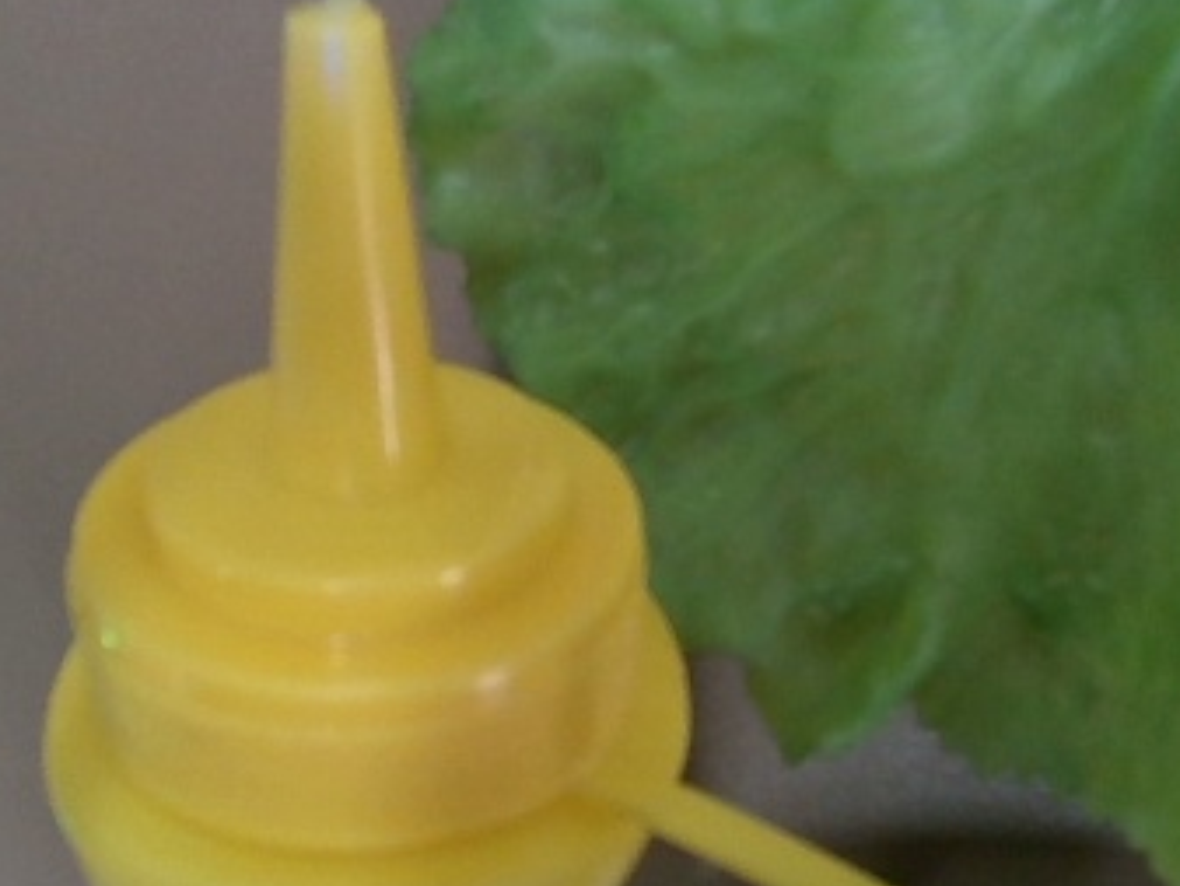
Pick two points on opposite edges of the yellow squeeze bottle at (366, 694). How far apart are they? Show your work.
Physical size ≈ 3.9 cm
Endpoints: (67, 567), (586, 788)
Apparent size = √((586 - 67)² + (788 - 567)²) = 564 px
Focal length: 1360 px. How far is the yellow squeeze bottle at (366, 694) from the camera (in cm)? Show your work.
Distance = focal length × physical size / apparent size = 1360 × 3.9 / 564 = 9.4 cm
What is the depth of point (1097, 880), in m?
0.167
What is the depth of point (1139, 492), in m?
0.112
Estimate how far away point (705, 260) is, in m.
0.126
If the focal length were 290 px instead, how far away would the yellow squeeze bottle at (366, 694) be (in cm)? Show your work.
Distance = focal length × physical size / apparent size = 290 × 3.9 / 564 = 2.0 cm
